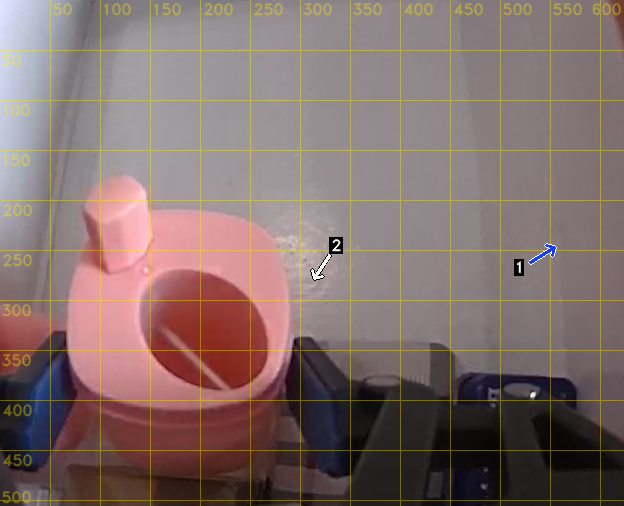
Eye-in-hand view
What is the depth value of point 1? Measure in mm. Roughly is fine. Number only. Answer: 222
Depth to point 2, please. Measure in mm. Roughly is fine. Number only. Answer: 227
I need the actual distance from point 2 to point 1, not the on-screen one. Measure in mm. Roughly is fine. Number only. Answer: 89
